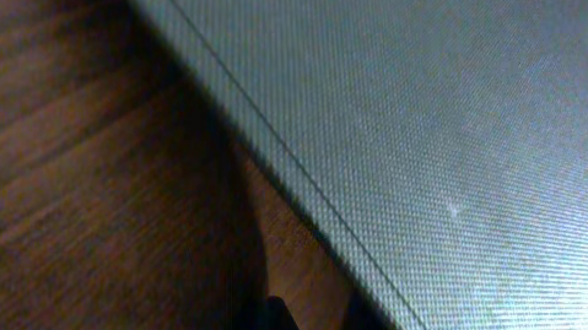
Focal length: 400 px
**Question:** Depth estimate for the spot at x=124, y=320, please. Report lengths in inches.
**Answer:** 2.8 inches

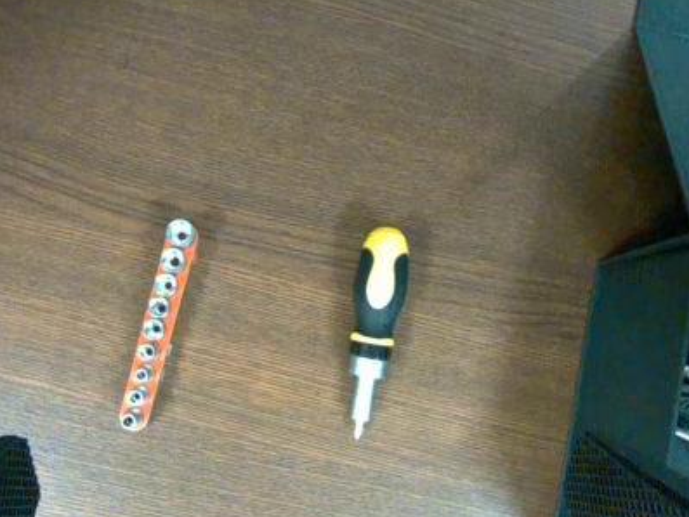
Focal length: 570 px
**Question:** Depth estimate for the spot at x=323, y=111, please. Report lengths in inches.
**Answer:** 14.1 inches

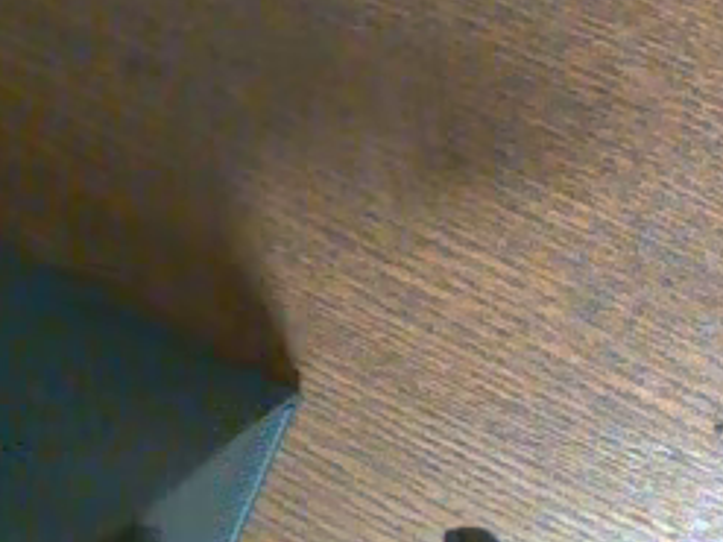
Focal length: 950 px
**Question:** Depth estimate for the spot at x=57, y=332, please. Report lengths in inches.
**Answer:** 5.6 inches

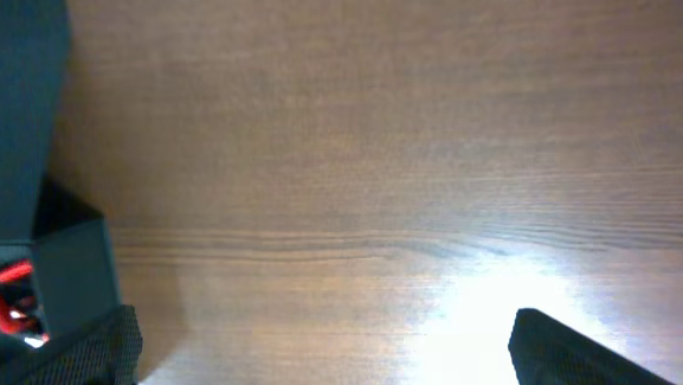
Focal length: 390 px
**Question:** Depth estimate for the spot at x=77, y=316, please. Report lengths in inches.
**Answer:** 12.4 inches

